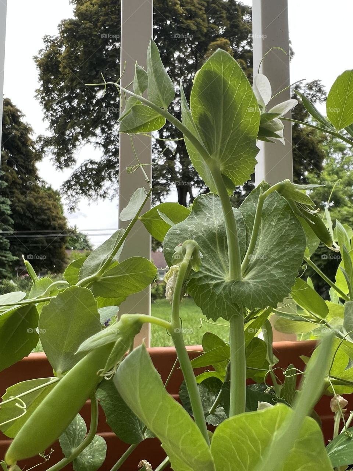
**Question:** Can you estimate how long the young pea pod at (68, 397) is? No need to be exact.
**Answer:** roughly 67 millimeters

**Question:** How much is the width of the green stem at (183, 349)? No need to be exact.
**Answer:** roughly 4 millimeters

**Question:** From the camera's point of view, which is nearer: the young pea pod at (68, 397) or the green stem at (183, 349)?
**Answer:** the young pea pod

**Question:** how wide the young pea pod at (68, 397) is? No need to be exact.
**Answer:** roughly 12 millimeters

**Question:** Need depth of the green leaf at (226, 116) from the camera. No need to be exact.
**Answer:** roughly 231 millimeters

**Question:** Calculate the distance from the green stem at (183, 349) to the green leaf at (226, 116). No need to be exact.
**Answer:** roughly 109 millimeters

